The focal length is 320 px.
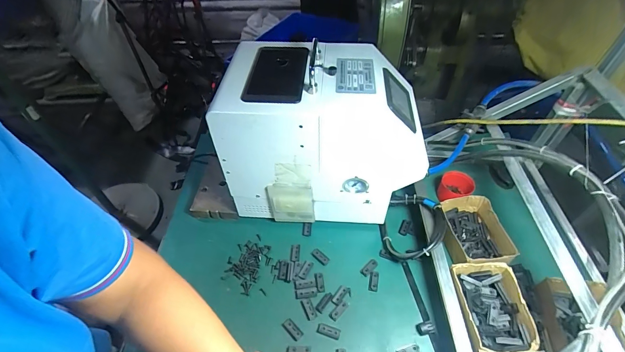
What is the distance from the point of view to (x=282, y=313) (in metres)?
0.546

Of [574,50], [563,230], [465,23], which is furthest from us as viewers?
[574,50]

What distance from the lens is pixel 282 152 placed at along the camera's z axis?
0.514 m

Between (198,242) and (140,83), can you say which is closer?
(198,242)

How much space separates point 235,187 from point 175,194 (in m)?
1.525

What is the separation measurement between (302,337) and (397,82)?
46.7 centimetres

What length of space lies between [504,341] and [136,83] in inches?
90.87

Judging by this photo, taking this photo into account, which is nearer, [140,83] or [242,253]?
[242,253]

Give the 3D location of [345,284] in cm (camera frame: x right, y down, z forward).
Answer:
(6.1, 19.6, 57.7)

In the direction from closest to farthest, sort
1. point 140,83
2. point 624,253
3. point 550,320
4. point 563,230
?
point 624,253 → point 550,320 → point 563,230 → point 140,83

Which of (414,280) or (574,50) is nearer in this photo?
(414,280)

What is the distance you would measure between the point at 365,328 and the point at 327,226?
205 millimetres

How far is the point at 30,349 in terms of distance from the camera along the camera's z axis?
230 millimetres

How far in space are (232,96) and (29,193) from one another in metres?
0.308

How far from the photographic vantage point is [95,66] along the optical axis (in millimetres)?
2120

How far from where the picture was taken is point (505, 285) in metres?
0.537

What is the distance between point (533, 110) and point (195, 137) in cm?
187.6

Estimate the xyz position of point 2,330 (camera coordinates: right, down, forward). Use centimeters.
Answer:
(-20.7, 10.3, 21.3)

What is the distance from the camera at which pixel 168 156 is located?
218.3 centimetres

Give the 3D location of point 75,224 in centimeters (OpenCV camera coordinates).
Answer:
(-19.0, 3.9, 25.6)

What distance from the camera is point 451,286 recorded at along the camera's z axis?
20.99 inches

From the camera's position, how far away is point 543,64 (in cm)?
103.3

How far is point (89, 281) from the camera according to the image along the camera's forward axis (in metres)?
0.274
